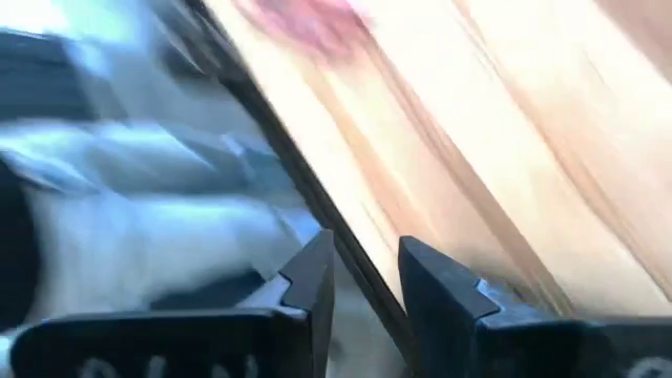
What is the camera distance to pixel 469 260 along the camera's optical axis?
20.6 centimetres

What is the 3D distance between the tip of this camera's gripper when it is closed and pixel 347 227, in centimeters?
14.1

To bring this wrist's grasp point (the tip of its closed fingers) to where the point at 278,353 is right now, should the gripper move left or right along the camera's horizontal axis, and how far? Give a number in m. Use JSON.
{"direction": "left", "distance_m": 0.018}

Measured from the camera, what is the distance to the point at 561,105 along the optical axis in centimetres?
16.8

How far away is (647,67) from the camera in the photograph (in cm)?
14.9

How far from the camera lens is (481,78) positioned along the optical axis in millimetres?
185

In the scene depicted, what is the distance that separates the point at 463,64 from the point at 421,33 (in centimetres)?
3.2

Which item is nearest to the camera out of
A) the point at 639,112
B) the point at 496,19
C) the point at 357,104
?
the point at 639,112

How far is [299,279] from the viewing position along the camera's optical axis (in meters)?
0.072

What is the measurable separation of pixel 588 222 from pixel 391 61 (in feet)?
0.458

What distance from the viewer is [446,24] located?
189mm

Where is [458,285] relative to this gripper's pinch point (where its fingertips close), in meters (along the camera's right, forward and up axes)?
(0.014, -0.037, -0.002)

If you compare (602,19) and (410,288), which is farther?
(602,19)

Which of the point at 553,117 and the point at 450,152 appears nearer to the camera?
the point at 553,117

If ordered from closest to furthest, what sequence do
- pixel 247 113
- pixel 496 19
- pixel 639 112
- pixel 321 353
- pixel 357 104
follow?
pixel 321 353
pixel 639 112
pixel 496 19
pixel 357 104
pixel 247 113

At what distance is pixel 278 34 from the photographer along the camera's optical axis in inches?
9.89

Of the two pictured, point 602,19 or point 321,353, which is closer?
point 321,353

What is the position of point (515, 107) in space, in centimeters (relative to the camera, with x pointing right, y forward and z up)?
(9.1, 17.9, 4.3)

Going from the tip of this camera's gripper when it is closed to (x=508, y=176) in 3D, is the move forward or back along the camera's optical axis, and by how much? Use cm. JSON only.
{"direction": "forward", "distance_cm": 7.7}

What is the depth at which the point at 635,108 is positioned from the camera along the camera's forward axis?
15.3 cm

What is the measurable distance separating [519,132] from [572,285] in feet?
0.280

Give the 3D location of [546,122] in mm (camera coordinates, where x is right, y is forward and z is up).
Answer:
(104, 173, 34)

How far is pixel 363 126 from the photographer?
0.228 meters

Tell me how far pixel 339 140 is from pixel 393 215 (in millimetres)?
64

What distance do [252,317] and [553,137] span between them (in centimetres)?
18.4

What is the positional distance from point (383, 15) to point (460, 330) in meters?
0.195

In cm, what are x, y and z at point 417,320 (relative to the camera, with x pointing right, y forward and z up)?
(2.0, 8.8, -3.4)
